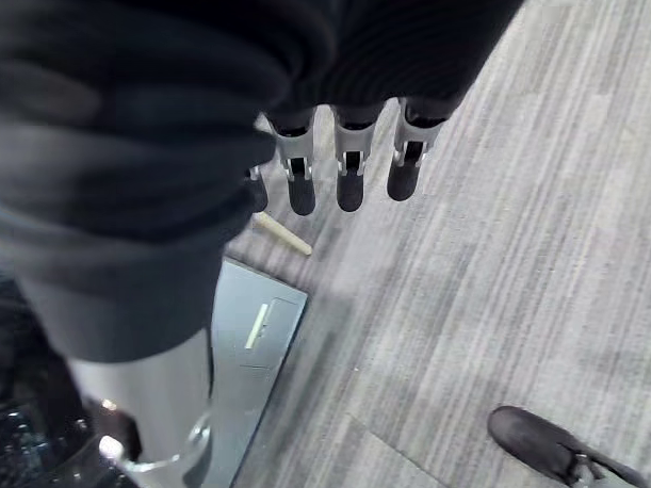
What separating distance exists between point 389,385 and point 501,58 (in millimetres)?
759

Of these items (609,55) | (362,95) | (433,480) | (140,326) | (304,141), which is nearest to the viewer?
(140,326)

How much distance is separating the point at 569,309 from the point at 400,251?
29.8 cm

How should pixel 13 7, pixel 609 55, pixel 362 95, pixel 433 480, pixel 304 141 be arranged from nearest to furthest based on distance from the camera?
pixel 13 7 → pixel 362 95 → pixel 304 141 → pixel 433 480 → pixel 609 55

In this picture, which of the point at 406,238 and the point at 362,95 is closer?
the point at 362,95

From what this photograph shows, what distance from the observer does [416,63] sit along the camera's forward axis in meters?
0.080

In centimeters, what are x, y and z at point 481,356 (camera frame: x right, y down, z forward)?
(26.4, 19.3, 58.4)

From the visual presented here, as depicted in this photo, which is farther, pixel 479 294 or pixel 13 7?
pixel 479 294

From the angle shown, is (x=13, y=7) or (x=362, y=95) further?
(x=362, y=95)

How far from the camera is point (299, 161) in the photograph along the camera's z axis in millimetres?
158

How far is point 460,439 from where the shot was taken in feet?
1.810

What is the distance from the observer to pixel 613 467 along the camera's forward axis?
457 millimetres

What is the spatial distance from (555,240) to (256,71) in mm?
686

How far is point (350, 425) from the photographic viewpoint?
63.0 centimetres

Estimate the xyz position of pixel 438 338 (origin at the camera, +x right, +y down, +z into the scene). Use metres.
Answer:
(0.206, 0.174, 0.624)

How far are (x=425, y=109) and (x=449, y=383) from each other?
1.912ft

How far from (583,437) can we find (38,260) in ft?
2.195

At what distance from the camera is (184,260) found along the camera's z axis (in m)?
0.060

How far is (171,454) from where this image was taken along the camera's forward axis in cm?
7.4

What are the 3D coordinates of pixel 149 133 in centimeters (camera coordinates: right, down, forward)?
(-2.5, -1.6, 4.8)

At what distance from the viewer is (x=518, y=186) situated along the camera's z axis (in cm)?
67.2

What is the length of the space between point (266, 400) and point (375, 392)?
0.770ft

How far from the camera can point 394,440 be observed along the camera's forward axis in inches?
23.23
